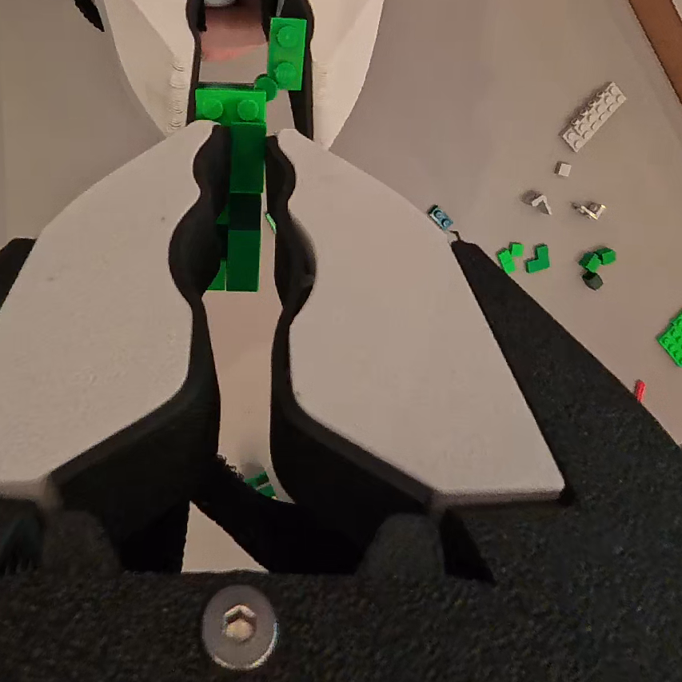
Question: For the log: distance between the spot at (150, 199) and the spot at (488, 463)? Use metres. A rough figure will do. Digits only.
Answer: 0.06

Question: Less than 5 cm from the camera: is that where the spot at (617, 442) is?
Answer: no

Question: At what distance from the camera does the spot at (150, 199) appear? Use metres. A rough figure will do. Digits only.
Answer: 0.10

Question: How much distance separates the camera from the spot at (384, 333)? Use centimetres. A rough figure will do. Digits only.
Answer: 8

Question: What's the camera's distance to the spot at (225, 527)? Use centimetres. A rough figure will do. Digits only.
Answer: 45

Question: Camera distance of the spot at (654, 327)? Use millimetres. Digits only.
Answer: 514

